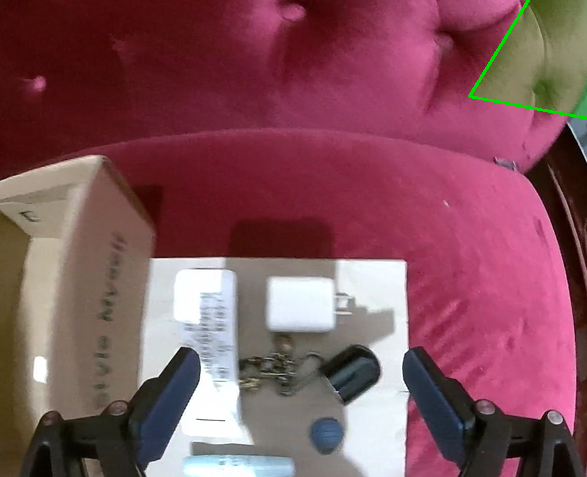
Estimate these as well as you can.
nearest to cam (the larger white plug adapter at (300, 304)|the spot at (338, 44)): larger white plug adapter at (300, 304)
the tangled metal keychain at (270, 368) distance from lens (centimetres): 19.6
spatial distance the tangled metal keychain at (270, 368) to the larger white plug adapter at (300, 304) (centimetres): 5.6
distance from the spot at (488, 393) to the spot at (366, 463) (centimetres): 14.0
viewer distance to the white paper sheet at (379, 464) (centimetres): 16.3
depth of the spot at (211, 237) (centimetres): 24.6
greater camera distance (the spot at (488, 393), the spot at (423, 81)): spot at (423, 81)
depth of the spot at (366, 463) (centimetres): 16.4
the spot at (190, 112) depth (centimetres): 30.4
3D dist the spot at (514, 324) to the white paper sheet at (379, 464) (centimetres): 20.5
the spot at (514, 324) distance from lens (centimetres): 21.9
